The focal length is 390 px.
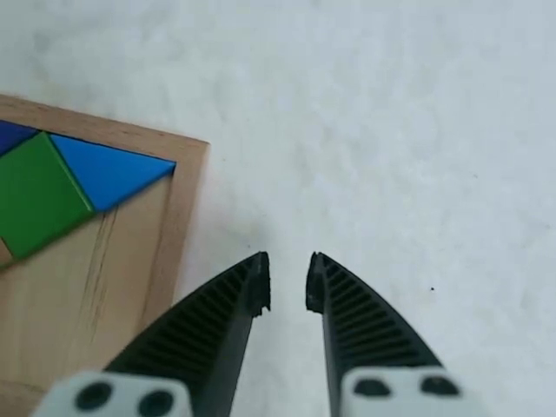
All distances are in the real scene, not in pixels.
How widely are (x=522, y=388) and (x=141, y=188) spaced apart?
16.4 cm

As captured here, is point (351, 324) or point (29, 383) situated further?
point (29, 383)

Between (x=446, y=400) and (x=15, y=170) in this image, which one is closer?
(x=446, y=400)

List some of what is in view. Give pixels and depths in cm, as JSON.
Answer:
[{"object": "green square", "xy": [35, 192], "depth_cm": 14.1}, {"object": "square wooden tray", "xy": [187, 218], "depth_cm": 14.8}, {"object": "light blue triangle", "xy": [109, 169], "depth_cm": 14.3}]

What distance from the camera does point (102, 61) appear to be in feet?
0.49

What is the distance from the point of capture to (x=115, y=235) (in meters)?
0.15

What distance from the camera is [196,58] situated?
0.15m

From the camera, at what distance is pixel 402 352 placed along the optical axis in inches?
3.36

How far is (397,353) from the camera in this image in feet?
0.28

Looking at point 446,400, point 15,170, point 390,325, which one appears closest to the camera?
point 446,400

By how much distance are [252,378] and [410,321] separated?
0.213 ft

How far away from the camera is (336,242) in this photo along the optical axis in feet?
0.50

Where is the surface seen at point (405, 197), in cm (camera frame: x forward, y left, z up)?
(15.1, -4.5, 0.4)

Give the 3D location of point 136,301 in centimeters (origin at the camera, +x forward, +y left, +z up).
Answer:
(15.1, 5.8, -3.5)

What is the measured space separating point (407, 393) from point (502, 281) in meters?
0.10

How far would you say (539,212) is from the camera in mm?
150

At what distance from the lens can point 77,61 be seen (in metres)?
0.15
